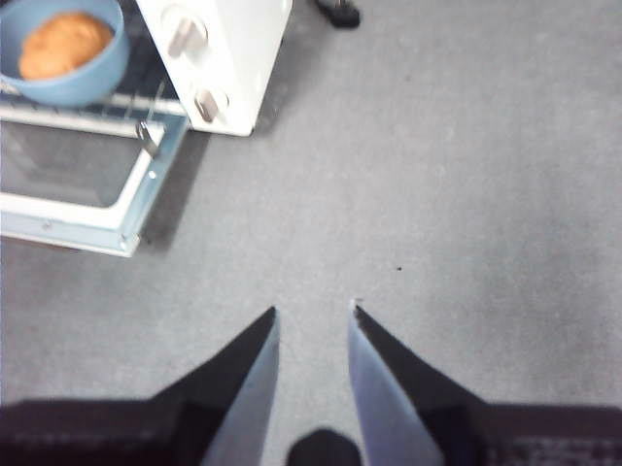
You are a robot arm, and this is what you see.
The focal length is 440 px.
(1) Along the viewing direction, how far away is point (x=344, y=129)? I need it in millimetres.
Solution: 493
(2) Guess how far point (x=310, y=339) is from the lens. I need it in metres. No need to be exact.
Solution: 0.39
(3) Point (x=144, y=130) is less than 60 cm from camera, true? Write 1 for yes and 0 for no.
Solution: 1
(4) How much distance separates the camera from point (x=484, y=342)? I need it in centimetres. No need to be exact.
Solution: 38
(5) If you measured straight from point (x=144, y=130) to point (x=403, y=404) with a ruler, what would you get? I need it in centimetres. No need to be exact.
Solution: 42
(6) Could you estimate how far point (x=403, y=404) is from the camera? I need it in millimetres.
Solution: 81
